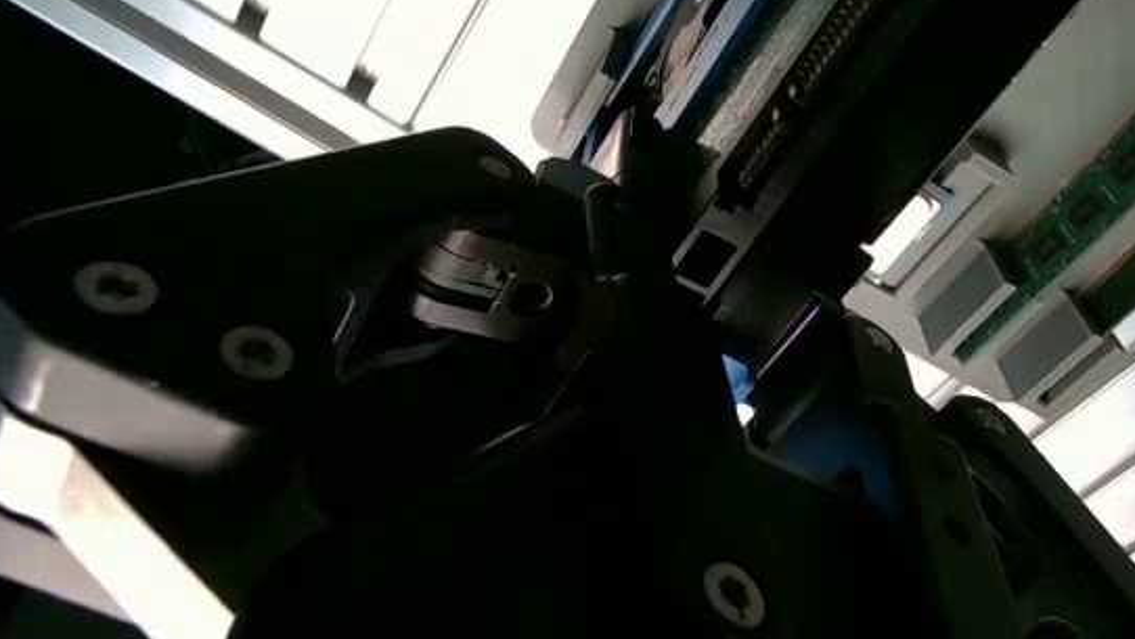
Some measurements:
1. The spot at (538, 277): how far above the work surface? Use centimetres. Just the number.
16.2
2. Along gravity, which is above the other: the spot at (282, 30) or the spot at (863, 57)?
spot at (863, 57)
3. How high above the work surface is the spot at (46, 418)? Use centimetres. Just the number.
20.9
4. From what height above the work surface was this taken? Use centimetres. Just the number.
25.5
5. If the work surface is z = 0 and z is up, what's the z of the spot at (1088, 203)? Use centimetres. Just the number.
2.2
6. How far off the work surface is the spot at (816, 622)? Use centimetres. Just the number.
20.8
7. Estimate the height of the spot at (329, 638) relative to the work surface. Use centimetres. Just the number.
22.3
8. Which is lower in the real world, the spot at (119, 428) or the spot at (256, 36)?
spot at (256, 36)
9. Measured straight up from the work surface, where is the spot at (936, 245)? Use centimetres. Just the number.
1.6
